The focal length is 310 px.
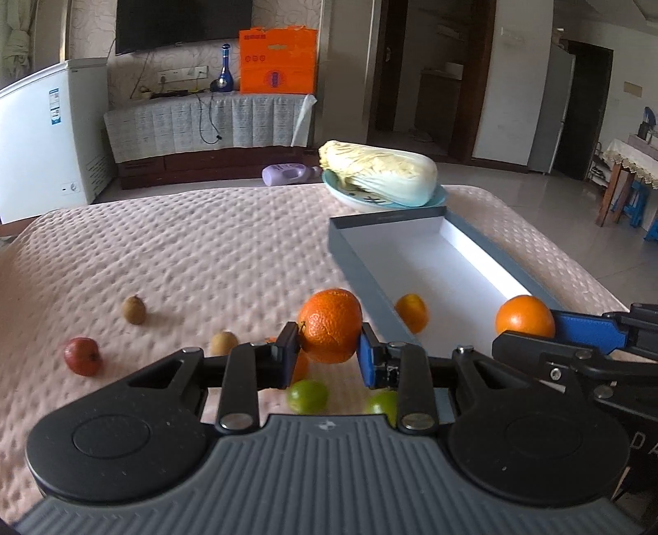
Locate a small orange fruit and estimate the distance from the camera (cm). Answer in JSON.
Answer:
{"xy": [411, 311], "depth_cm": 24.9}

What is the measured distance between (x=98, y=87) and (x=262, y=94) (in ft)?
3.530

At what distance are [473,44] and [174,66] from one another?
2.330 metres

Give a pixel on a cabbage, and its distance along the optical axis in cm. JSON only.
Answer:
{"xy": [378, 173], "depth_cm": 45.1}

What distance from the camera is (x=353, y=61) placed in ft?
5.824

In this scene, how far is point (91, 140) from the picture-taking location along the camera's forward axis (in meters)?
1.285

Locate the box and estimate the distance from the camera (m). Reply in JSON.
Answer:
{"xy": [362, 280], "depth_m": 0.281}

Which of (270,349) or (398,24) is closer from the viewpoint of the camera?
(270,349)

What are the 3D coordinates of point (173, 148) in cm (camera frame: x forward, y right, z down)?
(151.3, -87.9, -62.1)

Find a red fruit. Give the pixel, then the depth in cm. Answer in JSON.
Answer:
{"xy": [82, 356], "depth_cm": 17.9}

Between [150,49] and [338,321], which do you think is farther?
[150,49]

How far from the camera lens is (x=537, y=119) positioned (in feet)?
7.469

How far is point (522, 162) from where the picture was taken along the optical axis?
255.3 centimetres

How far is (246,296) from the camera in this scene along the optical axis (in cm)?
29.3

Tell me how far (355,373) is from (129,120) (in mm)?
1809

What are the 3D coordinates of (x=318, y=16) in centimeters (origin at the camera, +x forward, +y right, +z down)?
(157.0, -6.1, -159.6)

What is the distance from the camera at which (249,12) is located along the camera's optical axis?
4.617 feet

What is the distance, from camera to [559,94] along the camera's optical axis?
6.989 feet

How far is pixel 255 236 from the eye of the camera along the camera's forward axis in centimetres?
38.3

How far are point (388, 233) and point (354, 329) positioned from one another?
0.835 ft

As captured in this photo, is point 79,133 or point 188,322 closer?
point 188,322
